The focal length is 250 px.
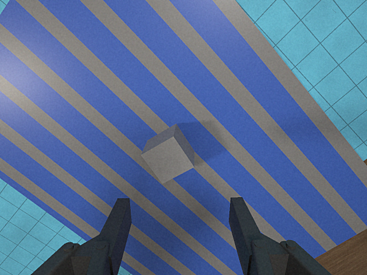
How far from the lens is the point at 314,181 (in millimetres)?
280

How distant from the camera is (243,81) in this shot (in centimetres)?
24.2

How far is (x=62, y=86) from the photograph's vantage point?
0.251m

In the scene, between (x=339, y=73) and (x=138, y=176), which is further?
(x=138, y=176)

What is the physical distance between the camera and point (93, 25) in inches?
9.01

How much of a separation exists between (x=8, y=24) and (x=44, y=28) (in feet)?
0.113

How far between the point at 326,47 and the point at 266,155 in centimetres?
11.8

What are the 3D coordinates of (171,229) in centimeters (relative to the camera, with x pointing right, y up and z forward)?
(-1.6, -11.7, 31.4)

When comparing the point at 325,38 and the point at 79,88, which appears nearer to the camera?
the point at 325,38

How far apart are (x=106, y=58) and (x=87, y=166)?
124 millimetres

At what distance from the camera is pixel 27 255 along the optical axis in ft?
1.127

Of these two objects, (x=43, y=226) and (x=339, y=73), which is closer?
(x=339, y=73)

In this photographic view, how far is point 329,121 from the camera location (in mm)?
254

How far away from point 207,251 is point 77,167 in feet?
0.644

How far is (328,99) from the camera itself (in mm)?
247

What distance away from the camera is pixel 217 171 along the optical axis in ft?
0.919

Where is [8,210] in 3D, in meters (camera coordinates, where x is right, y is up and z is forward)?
(-0.223, -0.092, 0.315)
